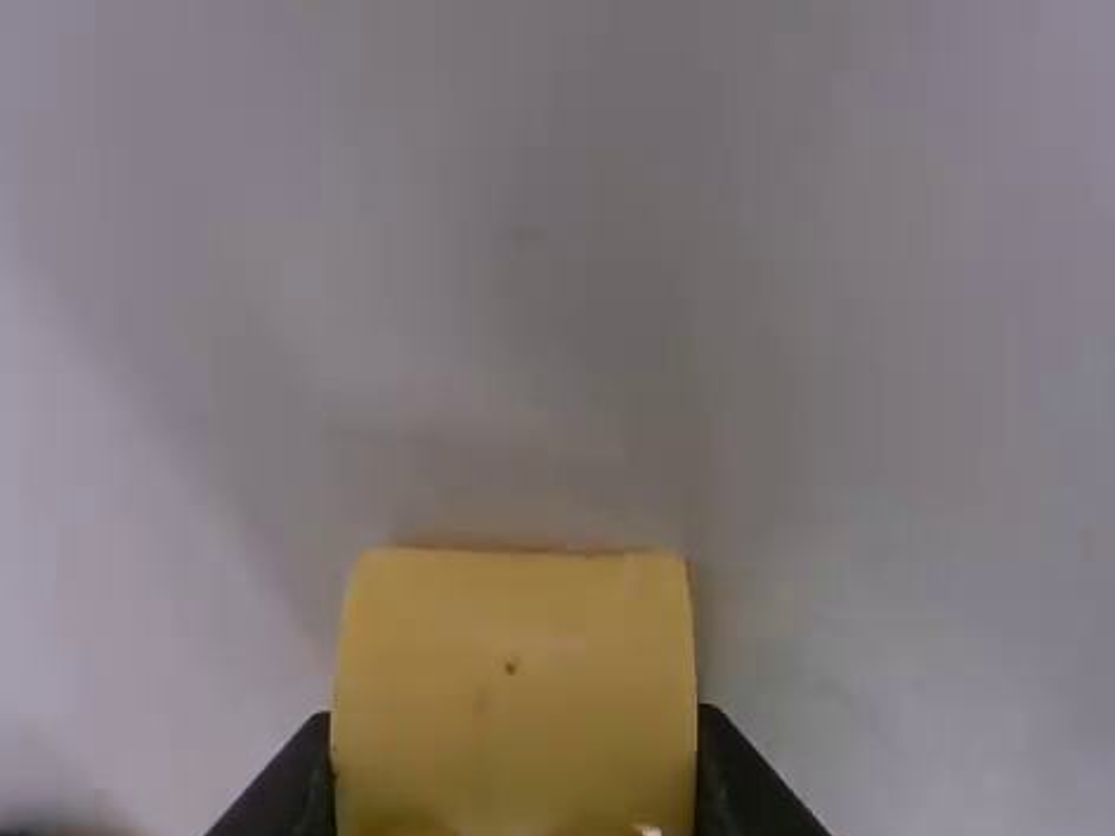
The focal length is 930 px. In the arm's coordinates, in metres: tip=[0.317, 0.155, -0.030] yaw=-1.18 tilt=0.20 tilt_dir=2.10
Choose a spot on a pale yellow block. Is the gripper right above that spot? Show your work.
Pale yellow block: pixel (518, 707)
Spot straight below the gripper: (520, 761)
Error right in the image ≈ 0.001 m
Error up in the image ≈ 0.017 m
Image right, in the arm's axes = (cos(yaw), sin(yaw)) = (cos(-1.18), sin(-1.18)) = (0.381, -0.925)
Image up, in the arm's axes = (-sin(yaw), cos(yaw)) = (0.925, 0.381)
Move = error right · image right + error up · image up = 0.001 · (0.381, -0.925) + 0.017 · (0.925, 0.381) = (0.016, 0.006) m
Goal = tip + move = (0.317, 0.155) + (0.016, 0.006) = (0.333, 0.161) m
Length of the move = √(0.016² + 0.006²) = 0.017 m
Lined up (within 0.02 m)? 0.017 < 0.02, so yes
